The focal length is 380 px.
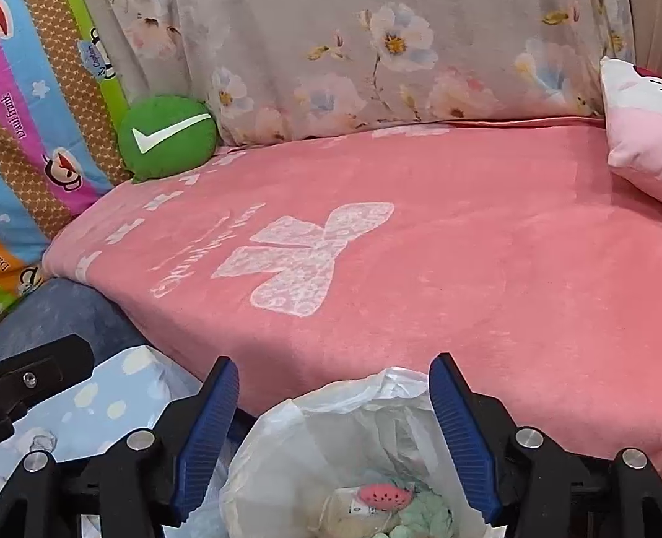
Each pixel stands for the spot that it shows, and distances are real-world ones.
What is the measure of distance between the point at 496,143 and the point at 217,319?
628 millimetres

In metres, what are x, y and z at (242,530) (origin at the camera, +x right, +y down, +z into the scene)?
(-0.077, 0.228, 0.271)

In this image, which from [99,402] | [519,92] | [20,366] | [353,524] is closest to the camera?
[20,366]

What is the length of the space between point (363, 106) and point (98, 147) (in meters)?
0.876

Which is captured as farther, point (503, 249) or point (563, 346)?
point (503, 249)

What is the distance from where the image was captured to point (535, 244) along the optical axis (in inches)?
17.28

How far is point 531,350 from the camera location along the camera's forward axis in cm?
32.5

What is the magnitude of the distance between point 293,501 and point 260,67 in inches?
40.58

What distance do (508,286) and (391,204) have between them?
271 mm

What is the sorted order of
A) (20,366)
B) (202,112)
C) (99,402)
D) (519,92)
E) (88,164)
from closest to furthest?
(20,366), (99,402), (519,92), (88,164), (202,112)

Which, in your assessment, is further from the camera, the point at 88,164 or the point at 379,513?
the point at 88,164

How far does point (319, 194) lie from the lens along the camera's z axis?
72.6 centimetres

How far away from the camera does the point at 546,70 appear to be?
2.110 ft

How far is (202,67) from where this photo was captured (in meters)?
1.043

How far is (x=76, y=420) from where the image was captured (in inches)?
17.38

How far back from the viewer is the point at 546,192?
516 millimetres

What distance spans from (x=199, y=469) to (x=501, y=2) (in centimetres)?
86.8

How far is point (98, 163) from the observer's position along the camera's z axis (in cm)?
108.0

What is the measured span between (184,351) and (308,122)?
0.735 metres

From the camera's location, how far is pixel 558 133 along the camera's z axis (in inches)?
26.36

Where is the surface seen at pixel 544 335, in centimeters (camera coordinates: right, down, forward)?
(21.0, 6.5, 33.2)

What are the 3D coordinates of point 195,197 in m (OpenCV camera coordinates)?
(-0.339, -0.178, 0.908)

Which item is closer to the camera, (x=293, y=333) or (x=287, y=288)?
(x=293, y=333)
